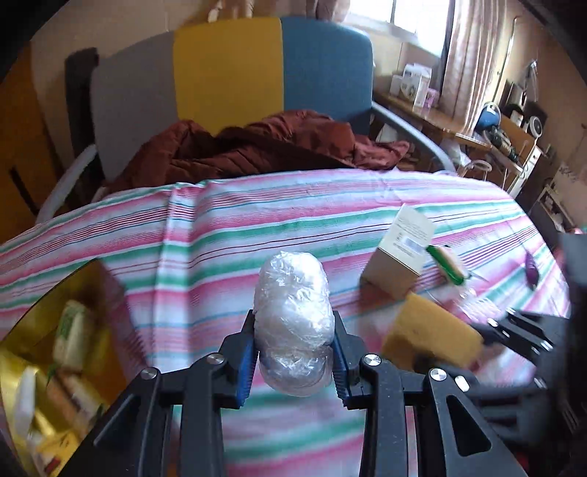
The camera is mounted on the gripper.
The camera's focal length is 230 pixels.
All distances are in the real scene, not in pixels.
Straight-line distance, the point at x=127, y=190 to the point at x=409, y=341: 506 millimetres.
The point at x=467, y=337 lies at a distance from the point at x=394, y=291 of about 101 millimetres.
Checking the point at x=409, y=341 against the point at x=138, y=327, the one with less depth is the point at x=409, y=341.
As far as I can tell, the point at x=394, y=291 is 224 millimetres from the camera.
